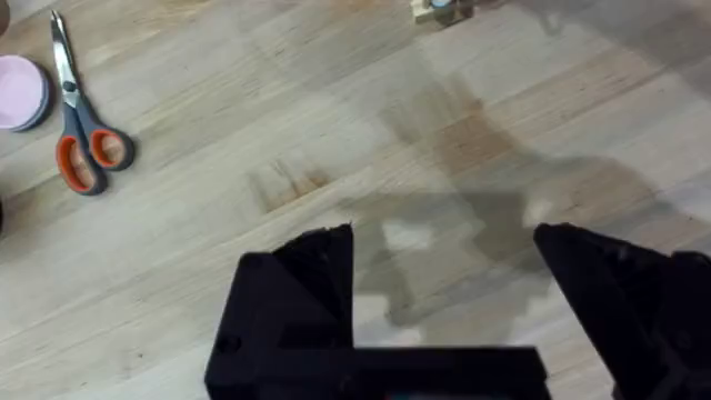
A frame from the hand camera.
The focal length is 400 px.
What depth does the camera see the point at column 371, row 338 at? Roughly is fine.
Around 15 in.

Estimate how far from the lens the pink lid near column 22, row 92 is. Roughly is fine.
It's about 17 in away.

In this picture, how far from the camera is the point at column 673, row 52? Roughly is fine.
15 in or so.

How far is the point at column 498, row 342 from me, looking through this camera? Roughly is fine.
15 in from the camera.

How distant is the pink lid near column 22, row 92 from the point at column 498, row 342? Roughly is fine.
That's roughly 22 in.

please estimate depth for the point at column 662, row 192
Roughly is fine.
Its depth is about 14 in.

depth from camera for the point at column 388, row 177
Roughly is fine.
I'd say 16 in.

